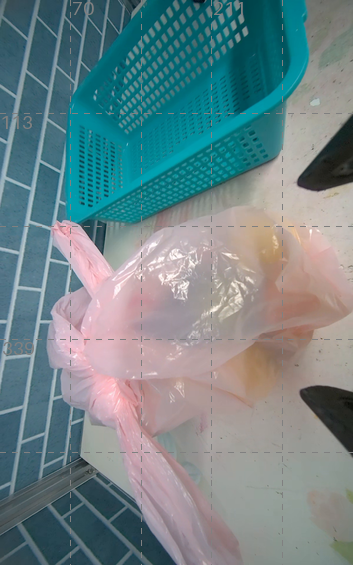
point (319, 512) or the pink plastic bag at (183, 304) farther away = point (319, 512)
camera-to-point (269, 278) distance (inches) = 5
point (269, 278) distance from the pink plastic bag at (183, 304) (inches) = 2
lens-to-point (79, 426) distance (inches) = 17
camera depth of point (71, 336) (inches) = 5
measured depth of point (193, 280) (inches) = 5
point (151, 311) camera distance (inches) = 5
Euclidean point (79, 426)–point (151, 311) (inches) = 19
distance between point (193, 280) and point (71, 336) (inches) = 4
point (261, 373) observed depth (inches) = 7
